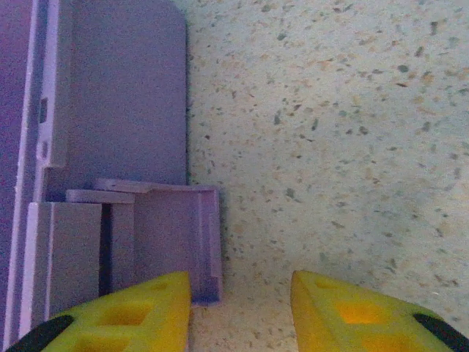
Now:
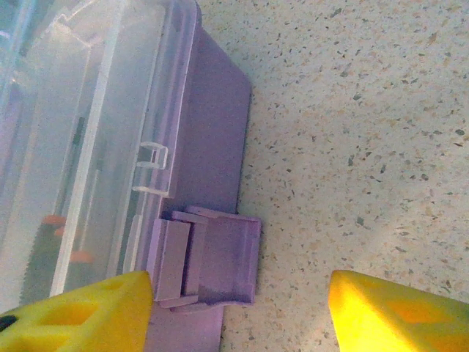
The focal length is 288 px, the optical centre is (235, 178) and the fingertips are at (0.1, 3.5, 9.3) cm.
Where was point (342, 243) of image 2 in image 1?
[271, 223]
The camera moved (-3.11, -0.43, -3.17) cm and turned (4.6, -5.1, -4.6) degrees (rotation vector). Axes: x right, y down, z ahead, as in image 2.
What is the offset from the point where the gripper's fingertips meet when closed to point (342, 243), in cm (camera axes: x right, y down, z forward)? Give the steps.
In image 1: (271, 223)
Lens distortion: small
With the camera's turn undone = (271, 223) rotated by (-4.6, 5.1, 4.6) degrees = (293, 252)
Shift in x = 293 - 342 = -49 px
Pixels from centre = 293 - 235 = 58 px
Depth = (focal length · move right - pixels from centre · move ahead) / shift = (288 · (-3.11) - 58 · (-3.17)) / (-49) = (-895.68 - (-183.86)) / (-49) = -711.82 / (-49) = 14.5 cm
Right of the camera = (x - centre x) · depth / focal length = (342 - 235) · 14.5 / 288 = 5.4 cm
Down from the camera = (y - centre y) · depth / focal length = (243 - 178) · 14.5 / 288 = 3.3 cm
From the fingertips = (right, down, depth) - fingertips = (5.4, 3.3, 14.5) - (0.1, 3.5, 9.3) = (5.3, -0.2, 5.2) cm
Between the fingers? no
